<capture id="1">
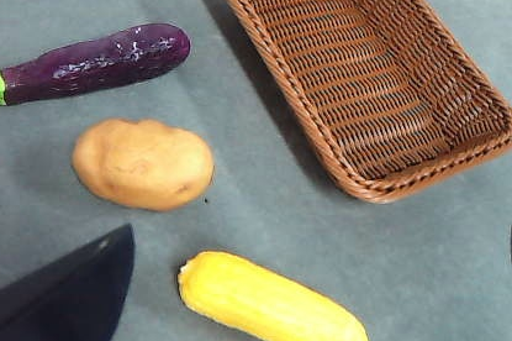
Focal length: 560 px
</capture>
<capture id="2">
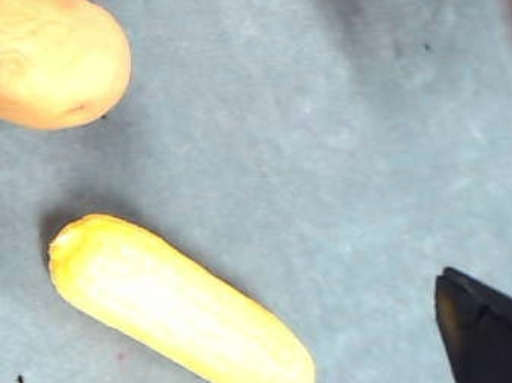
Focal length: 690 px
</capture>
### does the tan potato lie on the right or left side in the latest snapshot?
Left

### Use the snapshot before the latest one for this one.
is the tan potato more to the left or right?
Left

